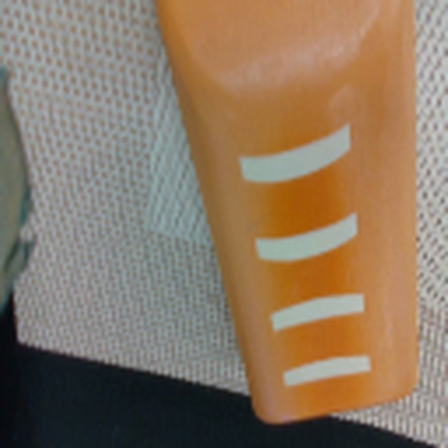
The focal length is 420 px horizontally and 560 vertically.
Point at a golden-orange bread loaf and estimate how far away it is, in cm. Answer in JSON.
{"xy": [299, 211], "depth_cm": 9.1}
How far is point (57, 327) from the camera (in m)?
0.136
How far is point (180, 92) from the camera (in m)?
0.084
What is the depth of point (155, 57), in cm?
10.4
